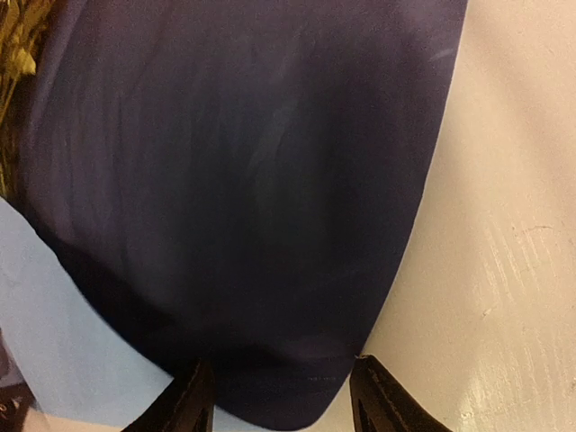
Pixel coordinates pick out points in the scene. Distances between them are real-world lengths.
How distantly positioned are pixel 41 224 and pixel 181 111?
0.15 m

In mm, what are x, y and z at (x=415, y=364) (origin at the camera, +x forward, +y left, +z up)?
(89, -45, -49)

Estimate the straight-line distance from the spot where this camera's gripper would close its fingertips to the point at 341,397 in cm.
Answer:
2.5

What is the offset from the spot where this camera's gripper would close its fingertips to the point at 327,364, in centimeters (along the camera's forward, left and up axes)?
(0.7, -1.4, -0.1)

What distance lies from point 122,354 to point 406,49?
191mm

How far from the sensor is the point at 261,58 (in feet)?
0.36

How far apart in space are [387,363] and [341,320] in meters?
0.02

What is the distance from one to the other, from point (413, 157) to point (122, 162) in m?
0.13

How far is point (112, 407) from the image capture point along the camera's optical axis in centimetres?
15.0

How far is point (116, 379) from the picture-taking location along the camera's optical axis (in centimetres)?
14.4

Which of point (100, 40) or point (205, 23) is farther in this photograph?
point (100, 40)

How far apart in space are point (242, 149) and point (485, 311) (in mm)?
102

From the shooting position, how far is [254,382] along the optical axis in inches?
4.38

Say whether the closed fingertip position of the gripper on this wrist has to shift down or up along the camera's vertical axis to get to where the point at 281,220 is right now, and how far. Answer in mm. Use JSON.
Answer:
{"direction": "up", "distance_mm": 50}

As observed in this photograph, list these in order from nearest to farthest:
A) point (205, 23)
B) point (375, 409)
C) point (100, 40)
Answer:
point (375, 409) < point (205, 23) < point (100, 40)

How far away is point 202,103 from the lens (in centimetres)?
12.2

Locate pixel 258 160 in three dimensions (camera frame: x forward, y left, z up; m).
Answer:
(0.111, 0.008, 0.020)

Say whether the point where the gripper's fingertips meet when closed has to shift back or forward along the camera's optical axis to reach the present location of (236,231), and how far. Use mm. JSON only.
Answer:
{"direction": "forward", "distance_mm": 21}

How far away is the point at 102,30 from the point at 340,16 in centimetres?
16.0

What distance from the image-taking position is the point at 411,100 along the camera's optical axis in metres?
0.09

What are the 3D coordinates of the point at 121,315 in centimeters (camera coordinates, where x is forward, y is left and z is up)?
(14.1, 8.3, -5.1)

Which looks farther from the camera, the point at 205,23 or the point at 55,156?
the point at 55,156

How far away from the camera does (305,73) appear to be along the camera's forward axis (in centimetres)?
10.4

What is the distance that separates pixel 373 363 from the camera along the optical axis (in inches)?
3.35

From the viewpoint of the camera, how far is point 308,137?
104 millimetres

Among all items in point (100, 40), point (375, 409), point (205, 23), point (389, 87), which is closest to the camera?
point (375, 409)
